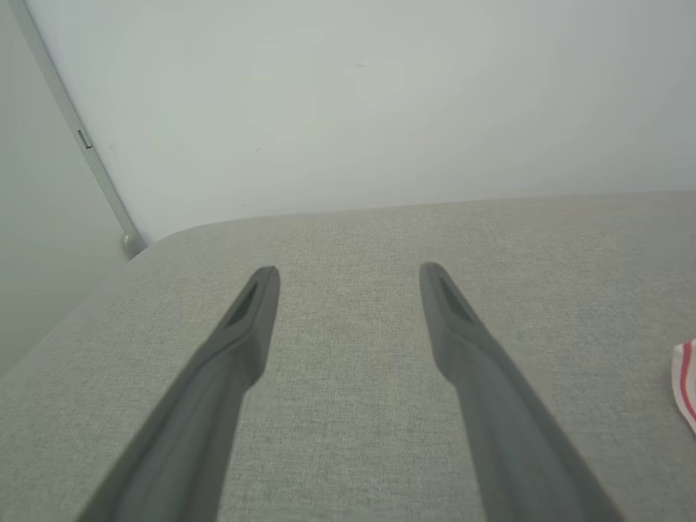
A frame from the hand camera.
What's the depth of the surface at [209, 239] in this frame in cm? Round it. Say it as you would aloud.
=> forty-seven centimetres
Quick one: depth of the surface at [554, 381] in cm? Round it. Say it as you would aloud.
=> twenty-one centimetres
How far back from the lens is the surface at [61, 198] in cm? Round it. Say it as you would aloud.
=> sixty-eight centimetres
Distance, the surface at [518, 44] to the surface at [155, 280] in cm? Round it. Say it as you would aloud.
=> fifty-nine centimetres
